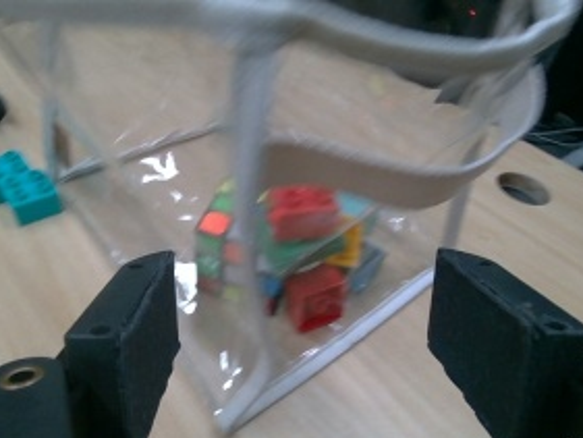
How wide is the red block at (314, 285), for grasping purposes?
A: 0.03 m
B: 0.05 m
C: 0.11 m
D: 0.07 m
A: 0.03 m
